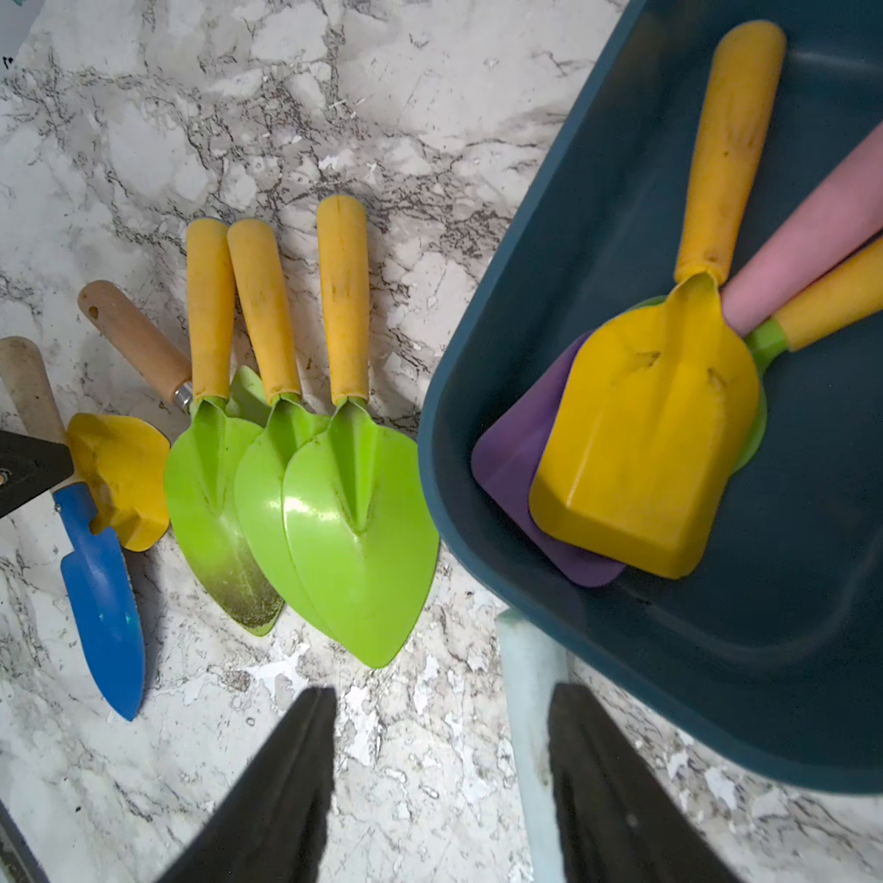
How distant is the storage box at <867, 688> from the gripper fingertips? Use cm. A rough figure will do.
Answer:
14 centimeters
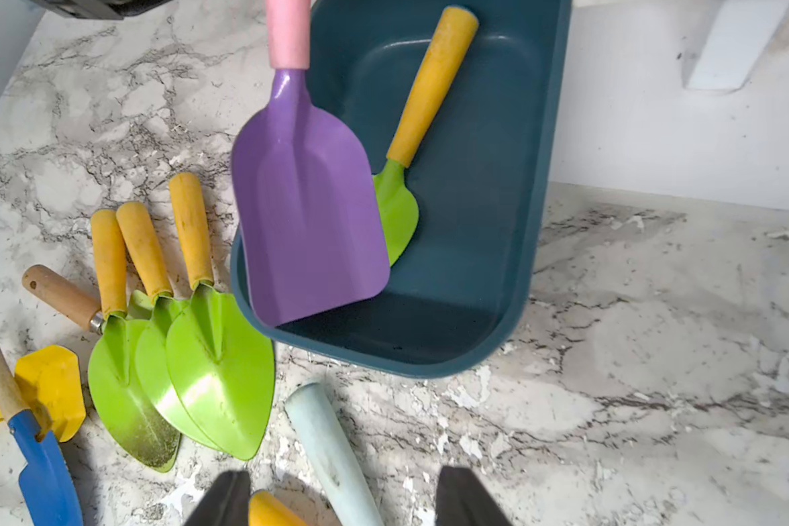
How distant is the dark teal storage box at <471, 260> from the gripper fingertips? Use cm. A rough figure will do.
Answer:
20 centimeters
